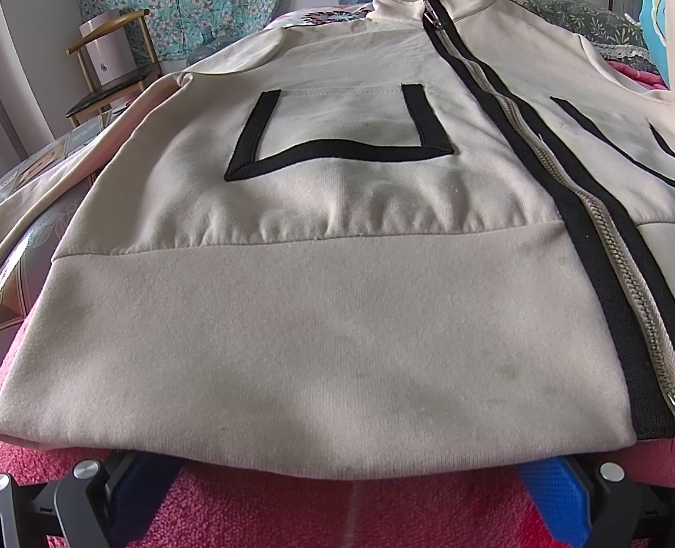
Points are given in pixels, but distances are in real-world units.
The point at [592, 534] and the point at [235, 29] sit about 211.8 cm from each other.
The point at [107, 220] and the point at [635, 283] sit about 16.5 cm from each other.
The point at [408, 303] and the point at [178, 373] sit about 5.6 cm from each other.
